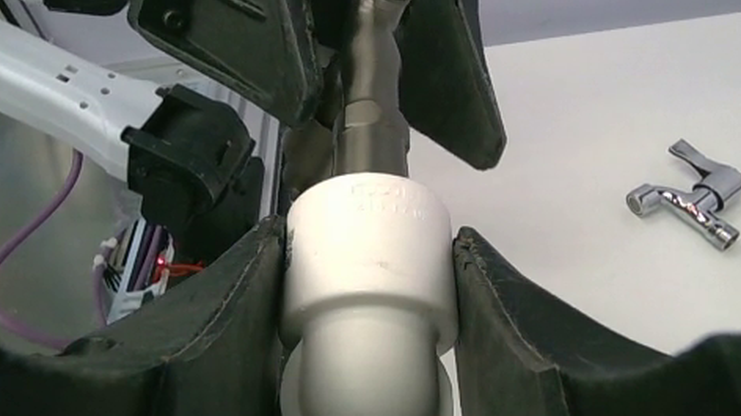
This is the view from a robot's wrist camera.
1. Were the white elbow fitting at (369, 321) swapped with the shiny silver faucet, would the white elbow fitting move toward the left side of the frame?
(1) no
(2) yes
1
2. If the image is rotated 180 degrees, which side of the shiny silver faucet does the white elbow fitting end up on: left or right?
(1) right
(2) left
1
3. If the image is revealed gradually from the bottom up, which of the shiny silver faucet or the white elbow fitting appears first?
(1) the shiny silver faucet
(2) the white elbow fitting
2
